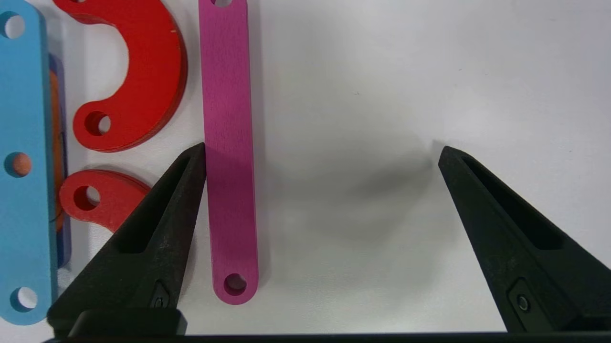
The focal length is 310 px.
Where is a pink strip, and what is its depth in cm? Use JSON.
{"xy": [229, 142], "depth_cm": 11.0}
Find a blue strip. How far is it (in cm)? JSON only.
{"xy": [24, 162], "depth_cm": 11.4}
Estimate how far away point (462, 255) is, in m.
0.127
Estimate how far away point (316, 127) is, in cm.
12.2
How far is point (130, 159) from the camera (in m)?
0.120
